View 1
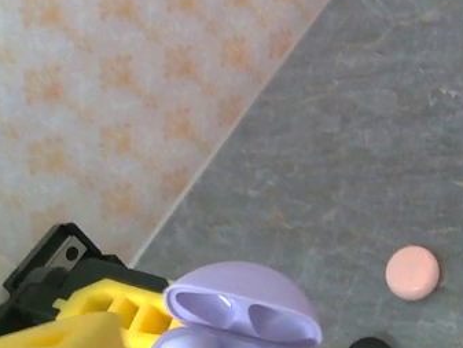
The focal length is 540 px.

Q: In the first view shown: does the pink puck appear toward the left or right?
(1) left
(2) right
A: (2) right
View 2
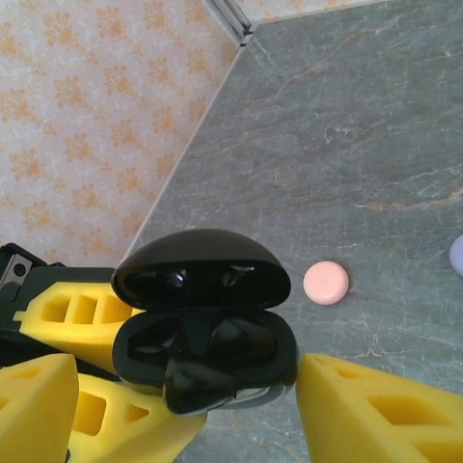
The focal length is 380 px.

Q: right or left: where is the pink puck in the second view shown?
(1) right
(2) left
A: (1) right
